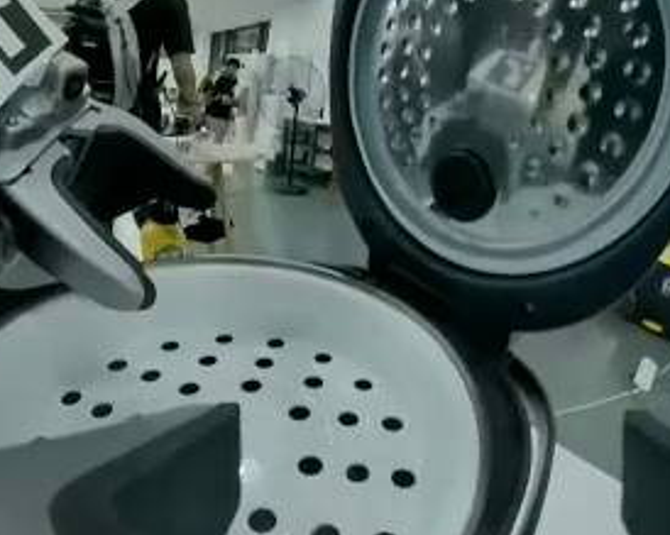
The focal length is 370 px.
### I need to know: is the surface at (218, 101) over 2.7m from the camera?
yes

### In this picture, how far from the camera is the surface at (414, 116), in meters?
0.222m

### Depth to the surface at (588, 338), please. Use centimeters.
179.8cm

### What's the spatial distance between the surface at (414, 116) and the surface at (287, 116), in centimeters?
456.6cm

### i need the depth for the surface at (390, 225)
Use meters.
0.248m

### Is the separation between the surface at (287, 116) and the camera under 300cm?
no

